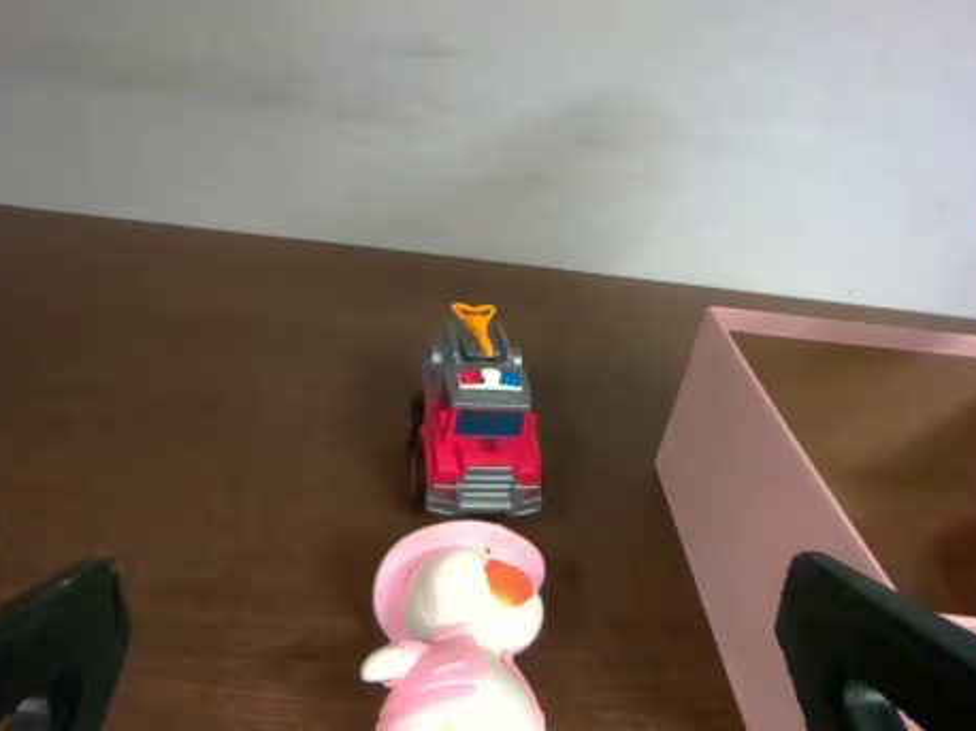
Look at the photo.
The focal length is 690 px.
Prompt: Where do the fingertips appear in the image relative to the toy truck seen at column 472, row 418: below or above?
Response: Below.

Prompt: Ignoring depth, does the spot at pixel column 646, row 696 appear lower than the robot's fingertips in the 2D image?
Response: Yes.

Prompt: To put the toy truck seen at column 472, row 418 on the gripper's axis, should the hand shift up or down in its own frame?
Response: Down.

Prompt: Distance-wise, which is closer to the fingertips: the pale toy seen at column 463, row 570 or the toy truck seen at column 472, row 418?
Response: The pale toy.

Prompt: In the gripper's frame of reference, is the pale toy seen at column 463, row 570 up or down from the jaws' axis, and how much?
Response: 0.111 m down.

